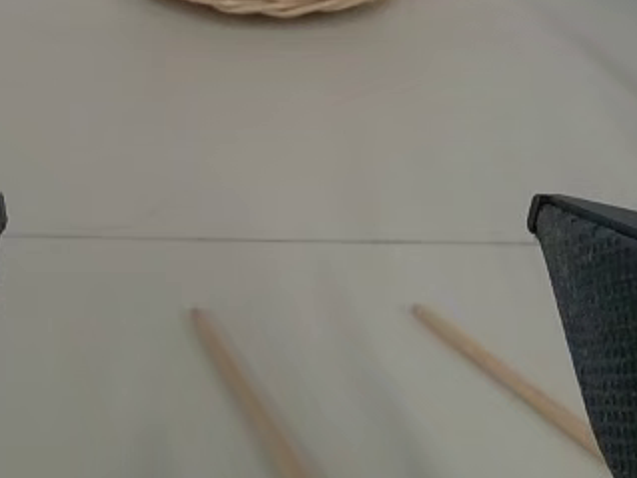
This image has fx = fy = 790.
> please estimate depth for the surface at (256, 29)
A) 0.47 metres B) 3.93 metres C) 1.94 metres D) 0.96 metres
A
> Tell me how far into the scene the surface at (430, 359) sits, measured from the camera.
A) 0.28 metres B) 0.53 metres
A
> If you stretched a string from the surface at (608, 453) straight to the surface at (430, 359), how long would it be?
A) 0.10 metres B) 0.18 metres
B
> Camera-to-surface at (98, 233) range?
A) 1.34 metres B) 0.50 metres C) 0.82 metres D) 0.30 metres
D
